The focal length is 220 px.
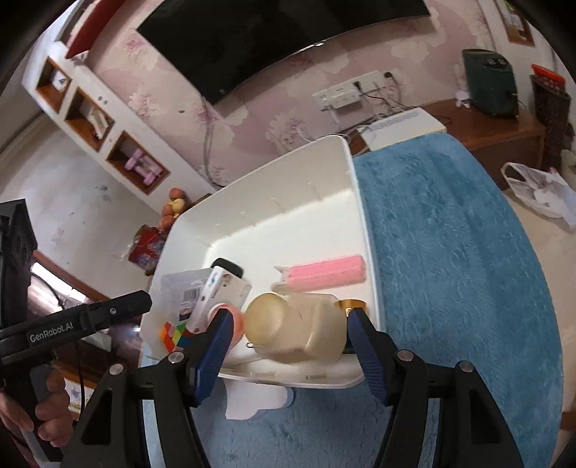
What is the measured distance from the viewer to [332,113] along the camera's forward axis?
856 mm

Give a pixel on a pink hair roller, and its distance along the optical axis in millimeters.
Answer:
[324, 275], 218 millimeters

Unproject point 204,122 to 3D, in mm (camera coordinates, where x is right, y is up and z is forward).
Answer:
(-429, 652, 896)

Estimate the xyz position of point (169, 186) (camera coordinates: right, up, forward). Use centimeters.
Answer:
(-69.9, 39.1, 109.2)

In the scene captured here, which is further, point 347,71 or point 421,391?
point 347,71

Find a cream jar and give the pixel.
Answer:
(295, 331)

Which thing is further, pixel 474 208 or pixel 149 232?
pixel 149 232

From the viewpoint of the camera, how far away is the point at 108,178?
1.702 metres

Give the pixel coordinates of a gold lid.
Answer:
(351, 304)

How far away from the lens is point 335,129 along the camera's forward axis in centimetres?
93.3

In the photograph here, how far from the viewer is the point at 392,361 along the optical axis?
0.071 meters

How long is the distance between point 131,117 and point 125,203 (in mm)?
1570

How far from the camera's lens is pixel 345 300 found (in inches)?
7.55

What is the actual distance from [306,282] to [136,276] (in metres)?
2.319

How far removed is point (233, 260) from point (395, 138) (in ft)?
2.356

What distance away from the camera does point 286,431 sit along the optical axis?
170 mm

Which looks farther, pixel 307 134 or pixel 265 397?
pixel 307 134

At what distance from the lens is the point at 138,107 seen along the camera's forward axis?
0.752 metres

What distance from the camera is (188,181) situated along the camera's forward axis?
1.085 m

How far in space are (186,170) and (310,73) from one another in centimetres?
78.4
